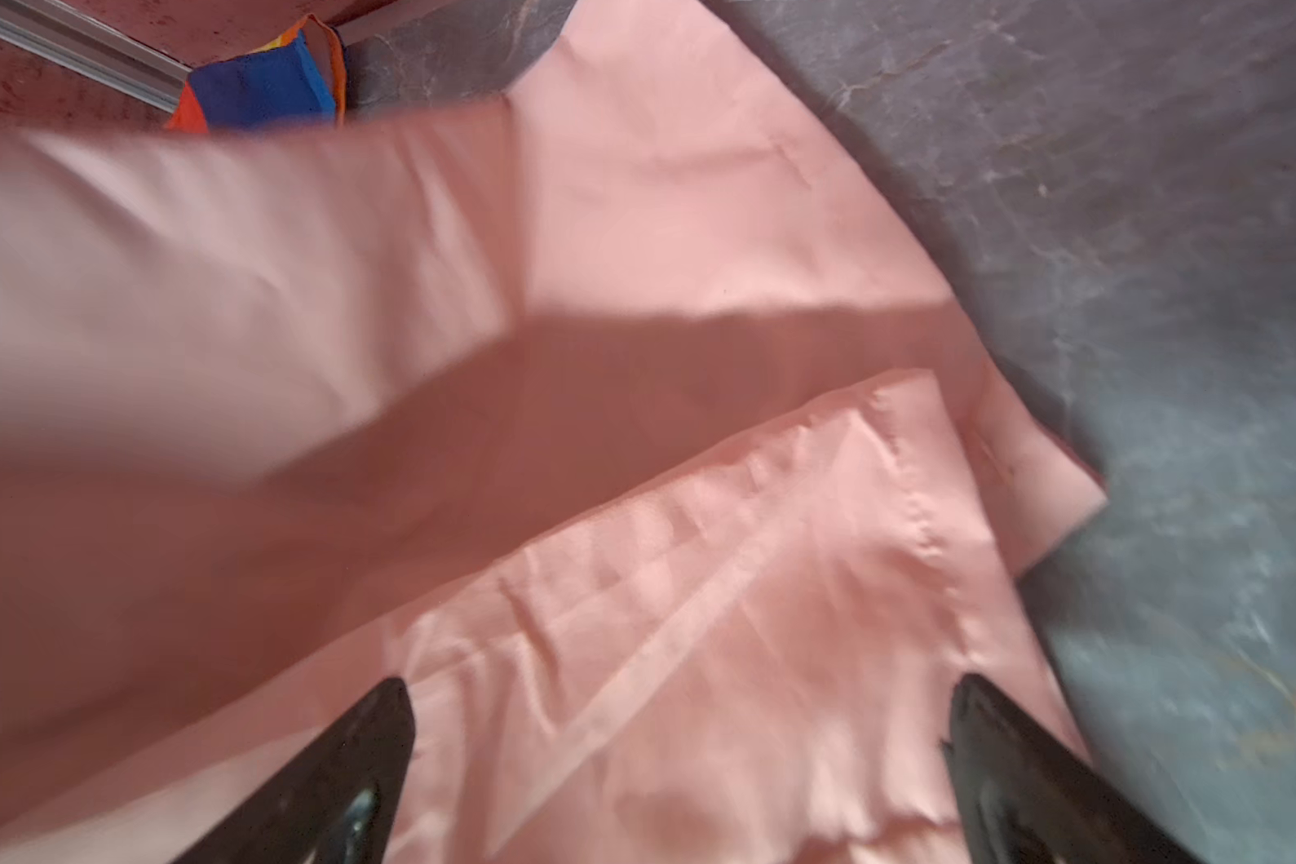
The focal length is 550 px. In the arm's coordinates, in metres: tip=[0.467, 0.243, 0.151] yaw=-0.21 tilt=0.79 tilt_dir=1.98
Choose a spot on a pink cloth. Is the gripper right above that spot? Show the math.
Pink cloth: pixel (705, 268)
Where the gripper would land: (842, 588)
Offset right in the image ≈ -0.045 m
Offset up in the image ≈ 0.120 m
Image right, in the arm's axes = (cos(yaw), sin(yaw)) = (cos(-0.21), sin(-0.21)) = (0.978, -0.208)
Image up, in the arm's axes = (-sin(yaw), cos(yaw)) = (0.208, 0.978)
Move = offset right × image right + offset up × image up = -0.045 × (0.978, -0.208) + 0.120 × (0.208, 0.978) = (-0.019, 0.127) m
Goal = tip + move = (0.467, 0.243) + (-0.019, 0.127) = (0.448, 0.370) m
Distance to move = √((-0.019)² + 0.127²) = 0.128 m
Lined up (within 0.02 m)? 0.128 ≥ 0.02, so no
